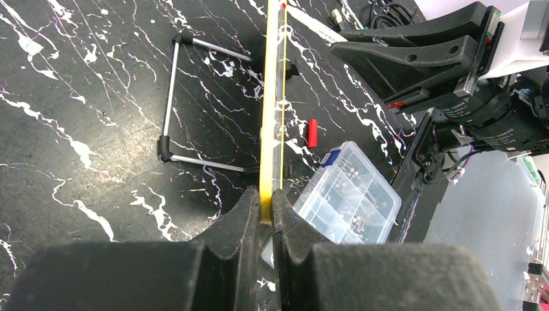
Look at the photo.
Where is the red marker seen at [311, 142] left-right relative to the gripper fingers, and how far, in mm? Right 63 mm.
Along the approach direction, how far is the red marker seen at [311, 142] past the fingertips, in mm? 192 mm.
